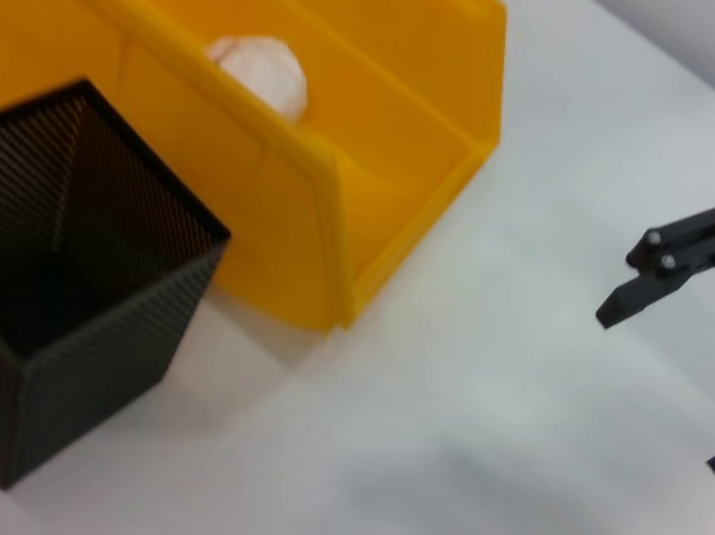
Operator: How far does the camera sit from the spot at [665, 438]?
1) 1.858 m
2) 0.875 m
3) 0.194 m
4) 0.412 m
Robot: 4)
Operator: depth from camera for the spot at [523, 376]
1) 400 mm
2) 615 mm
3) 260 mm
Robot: 1)
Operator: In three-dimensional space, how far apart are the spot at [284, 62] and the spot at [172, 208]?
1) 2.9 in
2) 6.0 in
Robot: 2)
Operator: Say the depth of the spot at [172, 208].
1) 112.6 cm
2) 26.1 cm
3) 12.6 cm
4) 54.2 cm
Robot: 2)
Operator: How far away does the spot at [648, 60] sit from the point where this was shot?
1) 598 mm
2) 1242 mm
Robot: 1)
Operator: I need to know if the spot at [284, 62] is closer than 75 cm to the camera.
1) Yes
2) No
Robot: 1)
